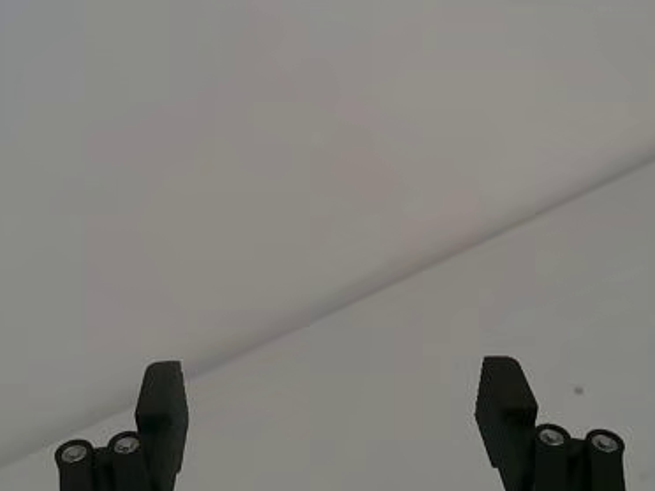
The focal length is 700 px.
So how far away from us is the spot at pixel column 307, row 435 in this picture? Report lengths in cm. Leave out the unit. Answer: 38.8
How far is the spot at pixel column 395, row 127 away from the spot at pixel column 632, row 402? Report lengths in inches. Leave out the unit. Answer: 8.6
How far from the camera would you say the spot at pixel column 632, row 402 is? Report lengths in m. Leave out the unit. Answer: 0.351
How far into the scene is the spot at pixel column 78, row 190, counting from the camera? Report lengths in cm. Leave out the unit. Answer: 38.3
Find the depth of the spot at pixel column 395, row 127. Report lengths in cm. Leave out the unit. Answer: 45.4
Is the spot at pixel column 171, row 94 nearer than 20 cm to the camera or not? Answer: No.
